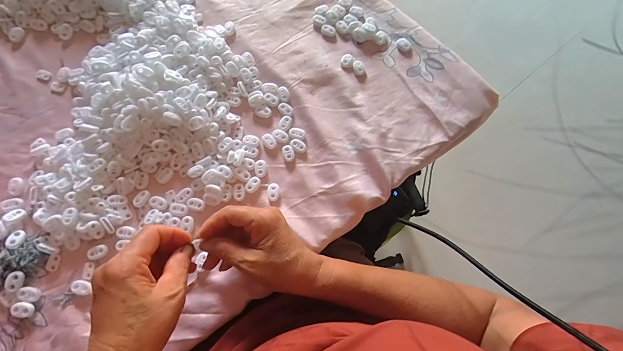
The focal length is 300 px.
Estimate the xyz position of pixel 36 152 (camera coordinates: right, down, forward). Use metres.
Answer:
(-0.346, -0.029, 0.381)

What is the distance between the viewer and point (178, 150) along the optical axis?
1.263ft

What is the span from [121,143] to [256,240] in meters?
0.218

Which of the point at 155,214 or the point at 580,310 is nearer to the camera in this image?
the point at 155,214

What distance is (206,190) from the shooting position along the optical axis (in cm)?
37.0

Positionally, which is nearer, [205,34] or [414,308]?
[414,308]

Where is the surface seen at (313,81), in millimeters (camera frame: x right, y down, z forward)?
(3, -132, 423)

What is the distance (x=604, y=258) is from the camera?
56.1 centimetres

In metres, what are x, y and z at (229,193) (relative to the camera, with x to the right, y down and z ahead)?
(-0.101, 0.023, 0.377)

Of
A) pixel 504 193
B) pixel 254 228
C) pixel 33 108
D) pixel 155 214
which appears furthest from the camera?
pixel 504 193

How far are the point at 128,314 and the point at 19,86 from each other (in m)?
0.387

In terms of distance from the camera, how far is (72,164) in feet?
1.199

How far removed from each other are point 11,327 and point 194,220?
0.722ft

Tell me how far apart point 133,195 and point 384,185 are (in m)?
0.314

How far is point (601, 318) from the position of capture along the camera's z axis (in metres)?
0.637

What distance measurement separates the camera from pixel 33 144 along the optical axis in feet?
1.273

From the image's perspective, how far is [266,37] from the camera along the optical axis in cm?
44.4

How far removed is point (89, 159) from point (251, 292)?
25.4cm

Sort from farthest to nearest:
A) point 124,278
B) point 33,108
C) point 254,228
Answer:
point 33,108, point 254,228, point 124,278

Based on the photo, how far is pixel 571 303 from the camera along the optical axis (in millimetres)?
681

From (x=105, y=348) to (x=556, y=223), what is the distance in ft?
2.288

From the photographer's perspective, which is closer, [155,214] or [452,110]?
[155,214]

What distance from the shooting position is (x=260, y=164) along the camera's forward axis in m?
0.389
